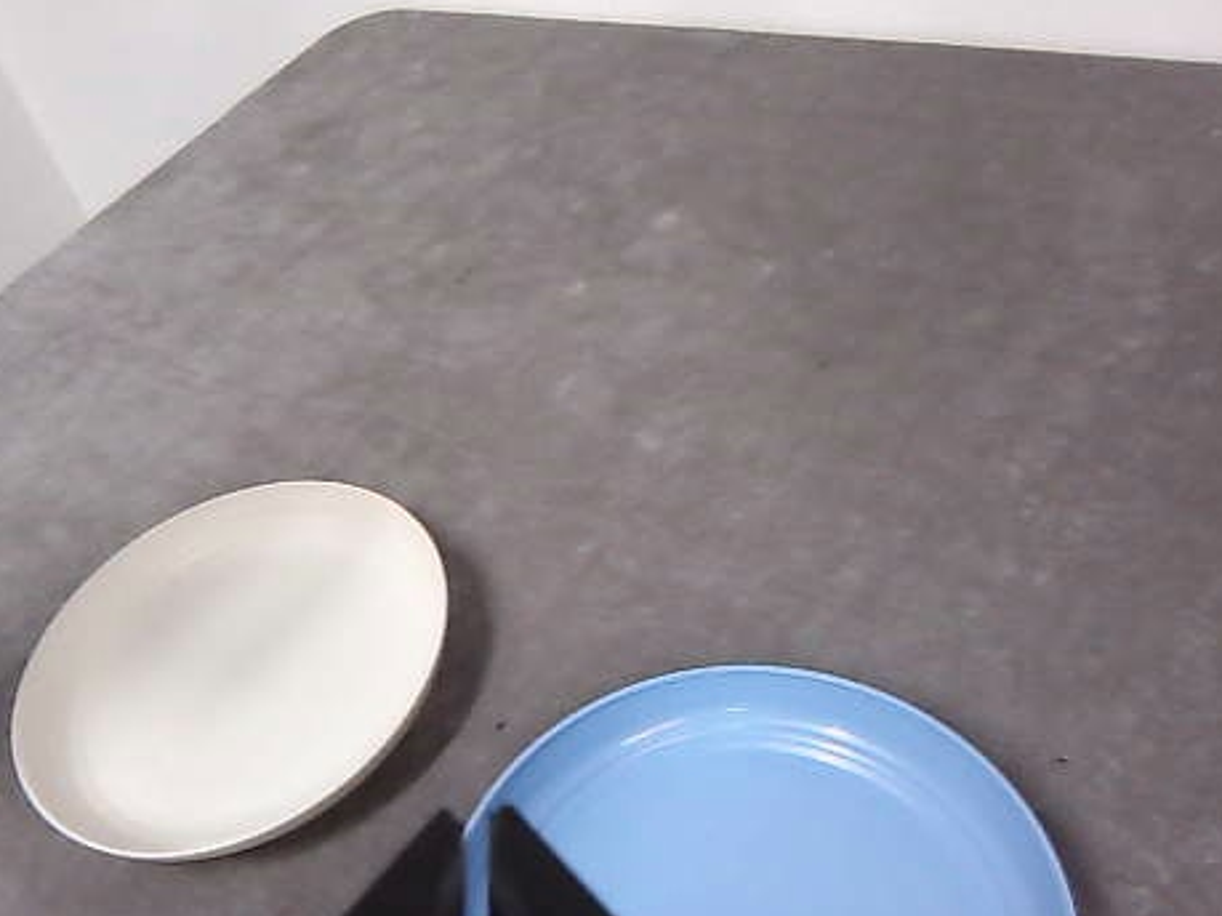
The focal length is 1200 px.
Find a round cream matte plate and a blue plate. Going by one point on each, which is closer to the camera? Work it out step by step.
Round cream matte plate: at (240, 664), depth ≈ 54.5 cm
Blue plate: at (831, 872), depth ≈ 40.5 cm
Depths: 40.5 < 54.5
Answer: blue plate
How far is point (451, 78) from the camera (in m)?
0.868
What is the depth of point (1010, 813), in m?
0.381
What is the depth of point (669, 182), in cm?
70.6
